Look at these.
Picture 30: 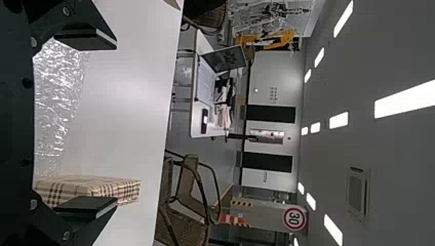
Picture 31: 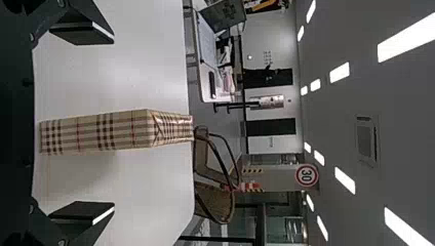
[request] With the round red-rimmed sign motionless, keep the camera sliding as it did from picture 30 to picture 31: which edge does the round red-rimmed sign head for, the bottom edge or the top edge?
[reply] the top edge
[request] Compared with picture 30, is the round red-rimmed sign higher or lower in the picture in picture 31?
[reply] higher
